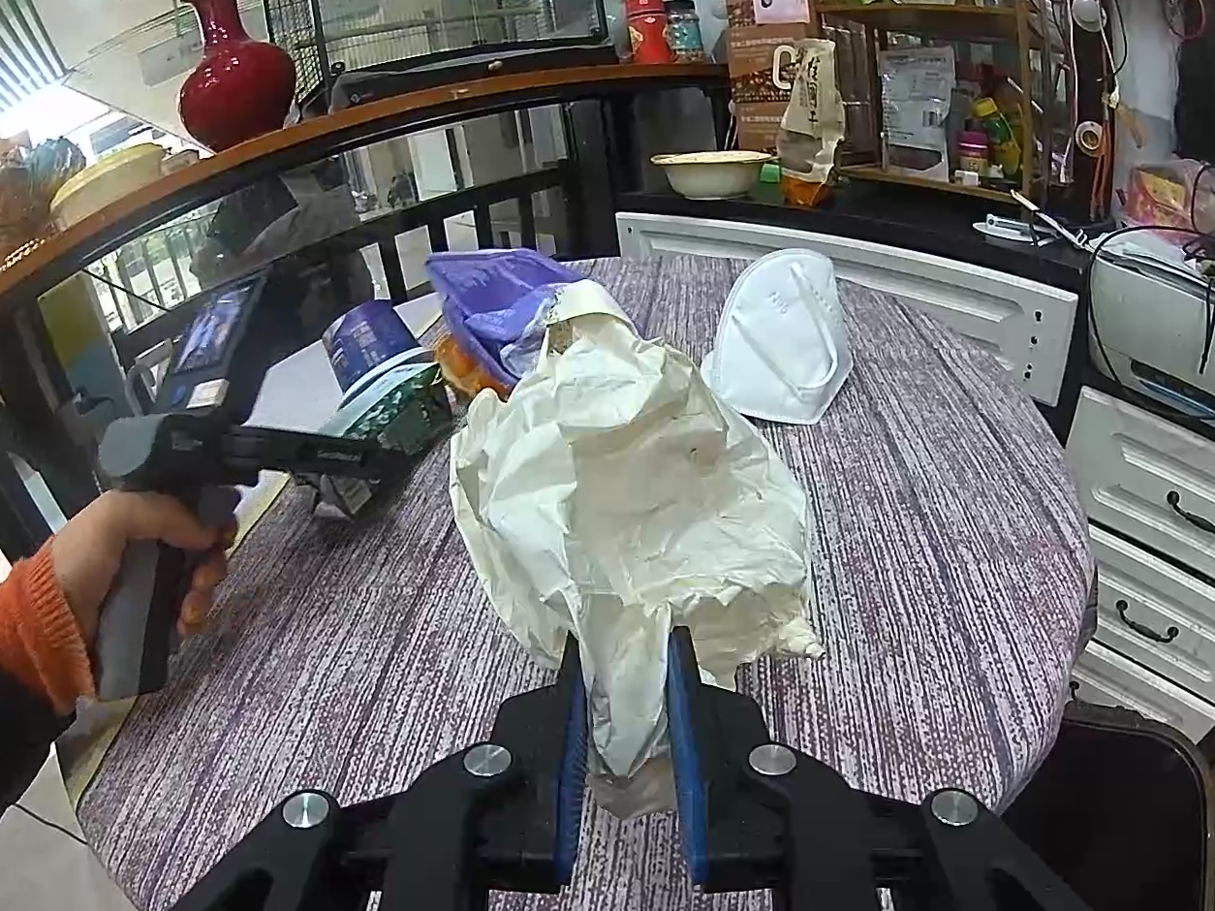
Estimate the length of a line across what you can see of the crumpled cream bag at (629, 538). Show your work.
Real size ≈ 8.2 cm
Edges: (494, 611), (780, 459)
Apparent size = sqrt((780 - 494)^2 + (611 - 459)^2) = 324 px
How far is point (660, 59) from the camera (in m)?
0.94
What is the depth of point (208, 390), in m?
0.21
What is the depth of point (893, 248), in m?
0.66
